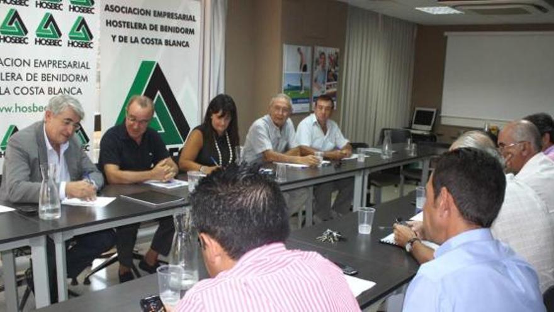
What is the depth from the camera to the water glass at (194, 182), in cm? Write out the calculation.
Edge pixels: (191, 171), (191, 192)
Actual size across the line of sight ≈ 13.3 cm
Size in the image = 192 − 171 = 21 px
Focal length ≈ 490 px
Distance from the camera = focal length × actual size ÷ size in the image = 490 × 13.3 ÷ 21 = 310.3 cm
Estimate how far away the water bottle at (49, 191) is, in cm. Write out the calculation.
Edge pixels: (49, 163), (49, 220)
Actual size across the line of sight ≈ 27.0 cm
Size in the image = 220 − 163 = 57 px
Distance from the camera = focal length × actual size ÷ size in the image = 490 × 27.0 ÷ 57 = 232.1 cm
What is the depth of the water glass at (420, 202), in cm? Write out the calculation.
Edge pixels: (420, 186), (420, 212)
Actual size across the line of sight ≈ 15.4 cm
Size in the image = 212 − 186 = 26 px
Distance from the camera = focal length × actual size ÷ size in the image = 490 × 15.4 ÷ 26 = 290.2 cm
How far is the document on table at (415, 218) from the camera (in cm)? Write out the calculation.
Edge pixels: (381, 242), (432, 242)
Actual size across the line of sight ≈ 23.5 cm
Size in the image = 432 − 381 = 51 px
Distance from the camera = focal length × actual size ÷ size in the image = 490 × 23.5 ÷ 51 = 225.8 cm
